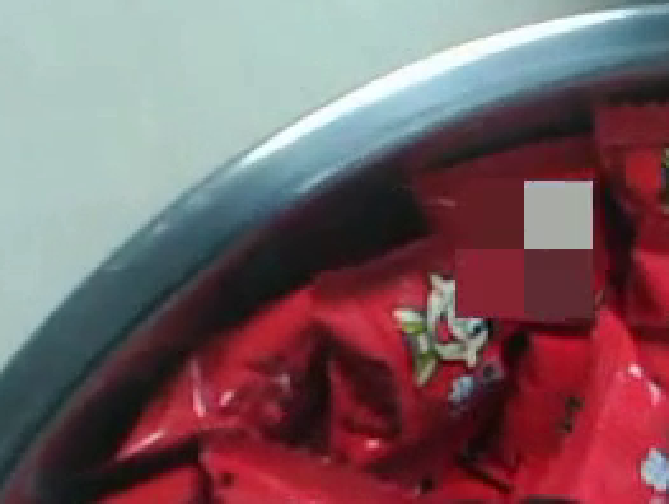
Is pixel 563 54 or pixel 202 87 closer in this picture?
pixel 563 54

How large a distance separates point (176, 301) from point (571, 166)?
0.054 metres

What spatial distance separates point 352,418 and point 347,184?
0.032 m

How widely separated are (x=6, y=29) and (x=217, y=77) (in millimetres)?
28

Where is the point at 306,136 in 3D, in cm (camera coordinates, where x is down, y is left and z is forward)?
(-1.3, 0.3, 14.5)

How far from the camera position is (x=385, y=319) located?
0.149 meters

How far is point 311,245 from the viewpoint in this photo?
0.155 m

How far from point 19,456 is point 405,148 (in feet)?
0.182

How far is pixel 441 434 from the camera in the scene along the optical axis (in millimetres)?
164

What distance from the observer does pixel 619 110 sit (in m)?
0.156

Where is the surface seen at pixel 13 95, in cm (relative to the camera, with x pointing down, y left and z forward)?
(-2.1, 4.3, 18.0)

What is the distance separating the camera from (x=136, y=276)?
14.5 centimetres

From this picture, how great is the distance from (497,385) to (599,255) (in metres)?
0.023

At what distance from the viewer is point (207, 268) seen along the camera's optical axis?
147mm

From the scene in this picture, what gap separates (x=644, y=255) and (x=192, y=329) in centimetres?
5.9

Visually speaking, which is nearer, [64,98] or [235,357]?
[235,357]

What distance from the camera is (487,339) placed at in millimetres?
159

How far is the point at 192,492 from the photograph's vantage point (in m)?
0.155

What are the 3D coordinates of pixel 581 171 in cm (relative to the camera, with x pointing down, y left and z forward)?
(-1.1, -3.2, 16.3)

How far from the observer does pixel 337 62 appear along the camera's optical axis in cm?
18.2
